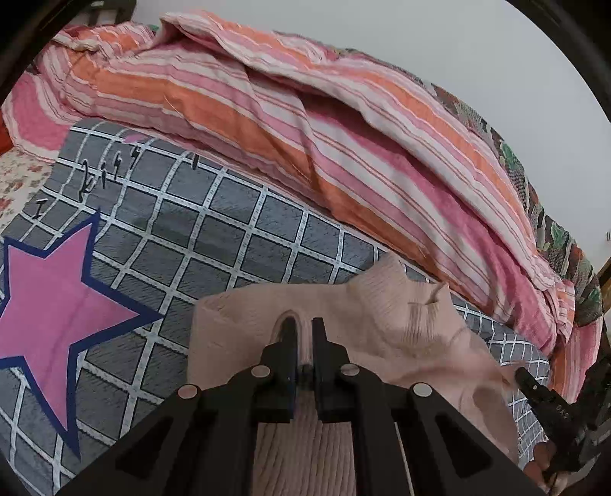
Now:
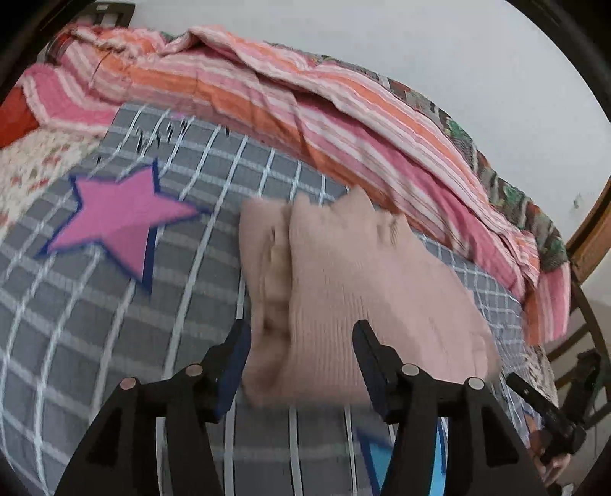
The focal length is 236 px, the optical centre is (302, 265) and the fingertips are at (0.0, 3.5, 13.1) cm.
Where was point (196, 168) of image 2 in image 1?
[145, 227]
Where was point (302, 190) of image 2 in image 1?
[306, 258]
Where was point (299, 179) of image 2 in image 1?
[303, 239]
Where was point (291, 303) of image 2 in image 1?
out of view
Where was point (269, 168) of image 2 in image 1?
[255, 220]
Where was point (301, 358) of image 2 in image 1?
out of view
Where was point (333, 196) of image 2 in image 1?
[353, 265]
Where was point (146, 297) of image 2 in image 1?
[75, 453]
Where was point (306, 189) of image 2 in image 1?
[313, 254]
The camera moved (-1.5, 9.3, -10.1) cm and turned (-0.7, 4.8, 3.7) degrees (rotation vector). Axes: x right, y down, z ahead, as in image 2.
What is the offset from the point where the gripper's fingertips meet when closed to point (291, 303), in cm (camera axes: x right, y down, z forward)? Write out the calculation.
Same point in image 1: out of view, so can't triangulate
Depth by eye ≈ 16.2 cm
Right of the camera = (x − centre x) × depth ÷ focal length = (291 − 302) × 16.2 ÷ 236 = -0.8 cm
Down from the camera = (y − centre y) × depth ÷ focal length = (303 − 265) × 16.2 ÷ 236 = 2.6 cm
Offset = (right, down, depth) − fingertips = (-0.8, 2.6, 16.2) − (0.0, 3.5, 13.1) = (-0.8, -0.9, 3.1) cm
Would the fingertips close on that exact spot? no
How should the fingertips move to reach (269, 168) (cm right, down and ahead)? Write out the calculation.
Same point in image 1: (255, 220)
Lens distortion: too large to triangulate
Depth by eye ≈ 29.0 cm
Right of the camera ≈ -4.4 cm
Down from the camera ≈ -12.8 cm
Offset = (right, down, depth) − fingertips = (-4.4, -12.8, 29.0) − (0.0, 3.5, 13.1) = (-4.4, -16.3, 15.9) cm
Would the fingertips close on that exact spot? no
